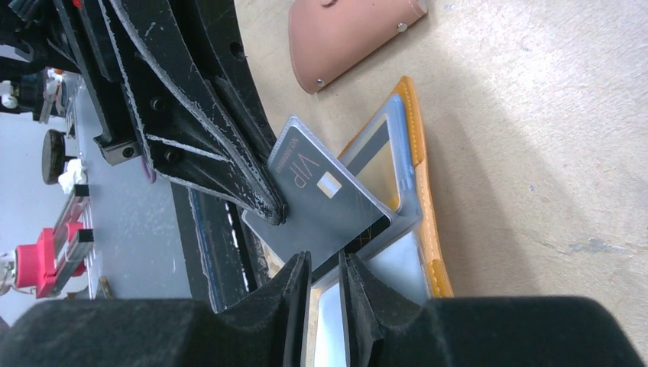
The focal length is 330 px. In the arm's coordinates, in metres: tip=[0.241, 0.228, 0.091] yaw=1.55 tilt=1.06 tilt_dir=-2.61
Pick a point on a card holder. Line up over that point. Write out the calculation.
Card holder: at (338, 28)
Going straight down, the gripper lands at: (334, 267)
Gap right in the picture ~ -0.038 m
Gap up in the picture ~ 0.154 m
Picture right, in the arm's axes = (cos(yaw), sin(yaw)) = (cos(1.55), sin(1.55)) = (0.021, 1.000)
Picture up, in the arm's axes = (-sin(yaw), cos(yaw)) = (-1.000, 0.021)
Move = gap right * picture right + gap up * picture up = -0.038 * (0.021, 1.000) + 0.154 * (-1.000, 0.021) = (-0.155, -0.035) m
New position = tip + move = (0.241, 0.228) + (-0.155, -0.035) = (0.086, 0.193) m
Distance to move = sqrt((-0.155)**2 + (-0.035)**2) = 0.159 m
Lined up before the move (within 0.02 m)? 0.159 >= 0.02, so no
